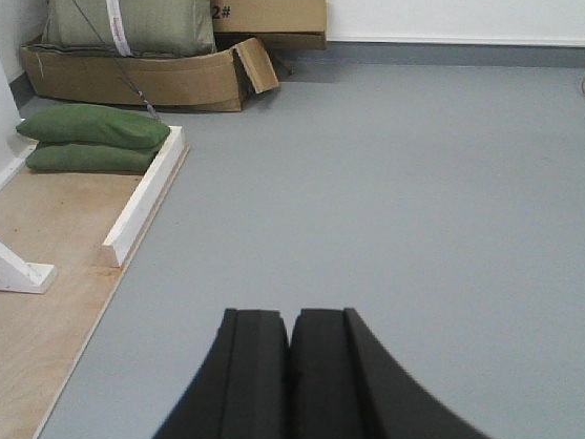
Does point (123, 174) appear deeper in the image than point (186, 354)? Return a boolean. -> true
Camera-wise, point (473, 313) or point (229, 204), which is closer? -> point (473, 313)
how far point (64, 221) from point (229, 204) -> 0.51 meters
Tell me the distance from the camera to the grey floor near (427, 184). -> 1.77 meters
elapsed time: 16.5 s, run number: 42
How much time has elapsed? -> The elapsed time is 16.5 s.
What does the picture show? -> It shows a mostly bare grey floor with a wooden board, green cushion-like items and cardboard boxes towards the left, seen from above a dark gripper.
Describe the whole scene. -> A wide, plain grey floor fills most of the view, with the dark gripper fingers at the bottom edge. On the left is a wooden board with white-sided pieces on it and two green cushion-like items stacked near its far end. Behind it, cardboard and a large greenish-grey bundle with a white band sit near the wall.
